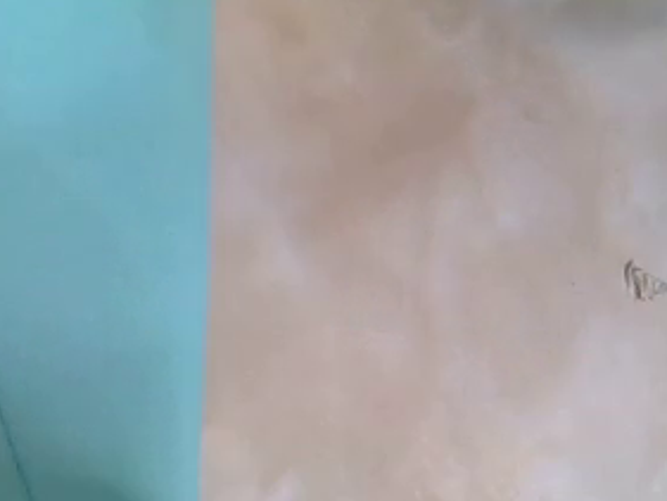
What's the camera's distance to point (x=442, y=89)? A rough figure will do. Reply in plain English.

The depth of point (x=442, y=89) is 13 cm.

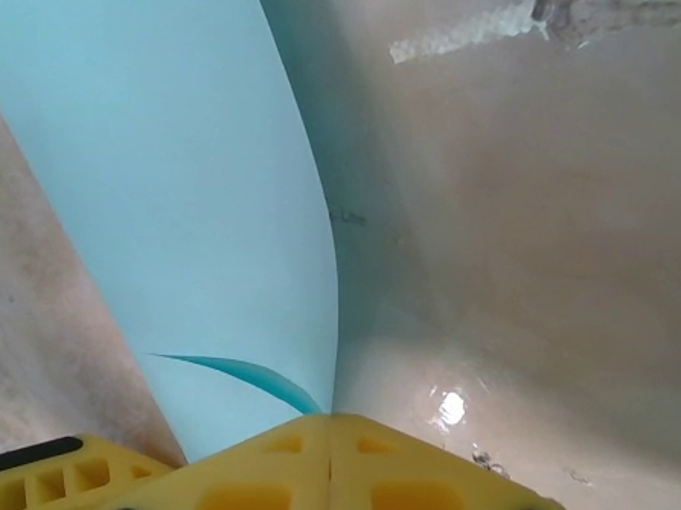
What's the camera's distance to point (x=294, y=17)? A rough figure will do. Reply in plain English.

The depth of point (x=294, y=17) is 9 cm.

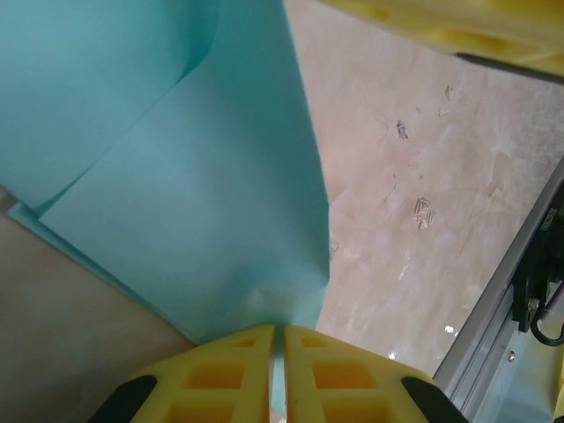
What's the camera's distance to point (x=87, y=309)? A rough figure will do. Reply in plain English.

The depth of point (x=87, y=309) is 7 cm.

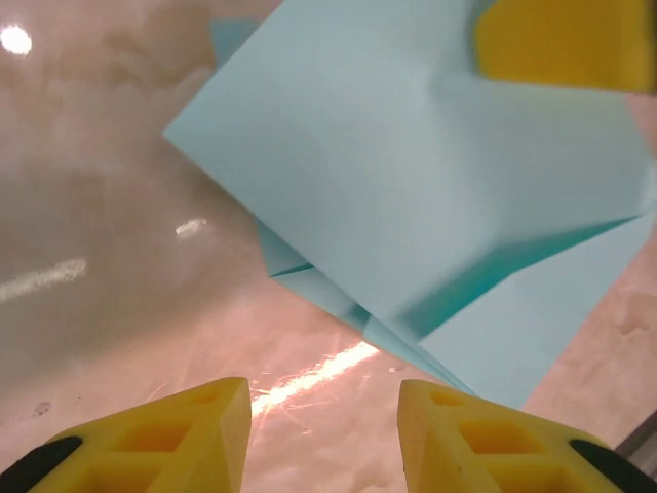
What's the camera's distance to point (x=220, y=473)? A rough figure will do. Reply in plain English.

The depth of point (x=220, y=473) is 7 cm.

